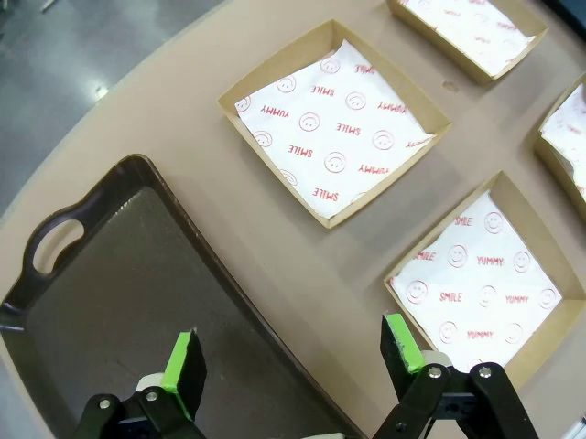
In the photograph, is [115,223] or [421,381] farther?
[115,223]

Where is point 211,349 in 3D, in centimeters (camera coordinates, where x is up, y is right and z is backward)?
(-10.3, -6.6, -25.3)

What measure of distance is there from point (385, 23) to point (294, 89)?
0.12m

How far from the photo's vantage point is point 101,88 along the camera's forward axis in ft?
4.02

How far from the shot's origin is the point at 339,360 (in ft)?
0.80

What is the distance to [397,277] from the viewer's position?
24.5 centimetres

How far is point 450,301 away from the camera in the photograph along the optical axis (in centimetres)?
23.9

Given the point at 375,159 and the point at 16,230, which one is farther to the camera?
the point at 16,230

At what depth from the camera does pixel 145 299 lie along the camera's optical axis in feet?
0.88

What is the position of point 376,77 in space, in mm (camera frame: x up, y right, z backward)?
(133, 77, -274)

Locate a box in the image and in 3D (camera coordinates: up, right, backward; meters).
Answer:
(476, 31), at (0.201, 0.193, -0.266)

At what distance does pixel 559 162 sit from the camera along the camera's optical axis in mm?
203

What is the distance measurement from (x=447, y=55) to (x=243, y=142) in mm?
214

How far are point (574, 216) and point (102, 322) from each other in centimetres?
46.1

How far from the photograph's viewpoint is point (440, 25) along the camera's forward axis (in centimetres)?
26.9

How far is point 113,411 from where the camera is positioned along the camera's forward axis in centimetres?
7.6

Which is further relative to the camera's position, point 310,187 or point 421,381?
point 310,187

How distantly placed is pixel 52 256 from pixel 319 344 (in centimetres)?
28.5
